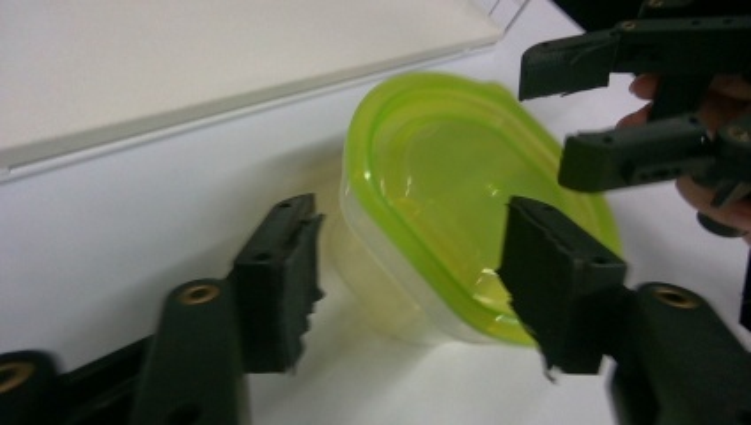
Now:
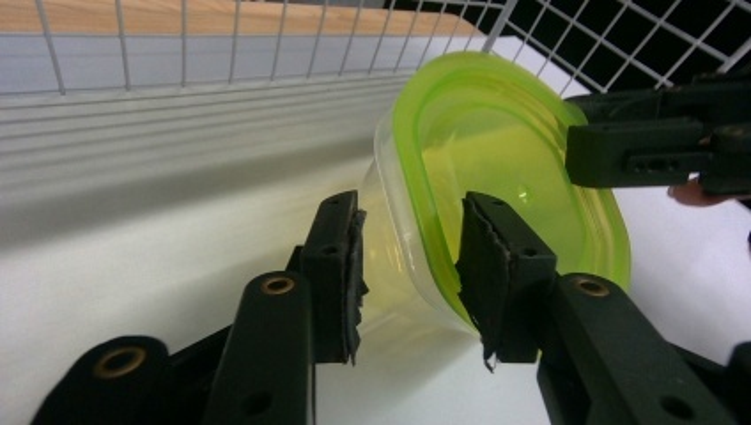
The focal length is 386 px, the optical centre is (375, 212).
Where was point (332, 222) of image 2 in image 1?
on the gripper
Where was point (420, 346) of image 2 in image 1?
[308, 128]
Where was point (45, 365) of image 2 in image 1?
out of view
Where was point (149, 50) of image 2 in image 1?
out of view
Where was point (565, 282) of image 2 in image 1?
on the gripper
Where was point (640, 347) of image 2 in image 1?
on the gripper
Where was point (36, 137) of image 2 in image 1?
out of view
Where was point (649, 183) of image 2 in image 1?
moved
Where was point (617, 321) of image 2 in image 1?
on the gripper
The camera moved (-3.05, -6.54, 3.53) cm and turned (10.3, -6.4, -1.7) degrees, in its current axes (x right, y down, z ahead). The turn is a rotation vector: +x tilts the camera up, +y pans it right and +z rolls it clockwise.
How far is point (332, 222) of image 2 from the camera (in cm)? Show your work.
In image 1: it moves with the camera, so can't triangulate
Depth by eye: about 8.7 cm
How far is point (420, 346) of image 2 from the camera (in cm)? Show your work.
In image 1: (308, 128)
Lens distortion: small
Without the rotation = (308, 128) rotated by (-10.3, 6.4, 1.7) degrees = (354, 198)
Parallax in y = 198 - 346 = -148 px
Pixels from centre = 198 - 212 = -14 px
Depth = (focal length * move down - pixels from centre * move ahead) / parallax = (386 * (-6.54) - (-14) * 3.53) / (-148) = (-2524.44 - (-49.42)) / (-148) = -2475.02 / (-148) = 16.7 cm
